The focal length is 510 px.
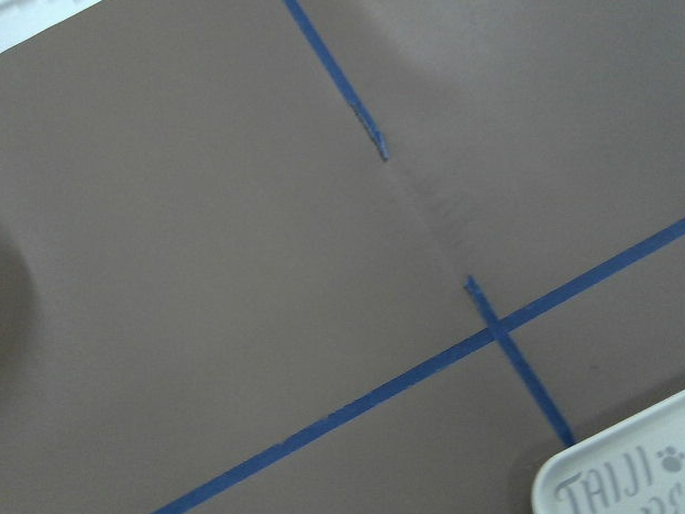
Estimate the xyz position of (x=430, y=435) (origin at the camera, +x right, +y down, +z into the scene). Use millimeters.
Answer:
(58, 118, 337)

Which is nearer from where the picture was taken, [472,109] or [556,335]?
[556,335]

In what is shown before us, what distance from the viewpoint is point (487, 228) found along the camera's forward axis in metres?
0.364

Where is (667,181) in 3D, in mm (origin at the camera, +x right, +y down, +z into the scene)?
(230, -54, 359)

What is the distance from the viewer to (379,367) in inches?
13.76

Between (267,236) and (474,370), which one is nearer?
(474,370)

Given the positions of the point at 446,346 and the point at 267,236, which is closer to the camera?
the point at 446,346

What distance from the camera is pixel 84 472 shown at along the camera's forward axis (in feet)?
1.166

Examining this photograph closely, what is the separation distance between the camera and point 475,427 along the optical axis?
0.334 m

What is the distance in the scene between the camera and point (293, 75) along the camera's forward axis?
408 mm

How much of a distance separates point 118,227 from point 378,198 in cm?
20.0

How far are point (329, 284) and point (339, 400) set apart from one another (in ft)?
0.263

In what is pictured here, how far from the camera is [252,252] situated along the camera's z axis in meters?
0.378

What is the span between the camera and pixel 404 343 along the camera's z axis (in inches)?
13.83

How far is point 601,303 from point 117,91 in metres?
0.403

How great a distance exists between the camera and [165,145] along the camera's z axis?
404 millimetres

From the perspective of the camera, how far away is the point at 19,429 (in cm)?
36.7

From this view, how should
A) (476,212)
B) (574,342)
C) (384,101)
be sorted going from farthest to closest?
1. (384,101)
2. (476,212)
3. (574,342)

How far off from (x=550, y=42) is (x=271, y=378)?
12.91 inches

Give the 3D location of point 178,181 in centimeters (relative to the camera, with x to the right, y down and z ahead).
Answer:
(-12.6, -5.9, 39.6)

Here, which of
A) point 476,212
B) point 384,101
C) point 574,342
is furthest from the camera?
point 384,101

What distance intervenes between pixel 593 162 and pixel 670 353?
0.140 m

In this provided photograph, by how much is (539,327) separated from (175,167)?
0.961ft
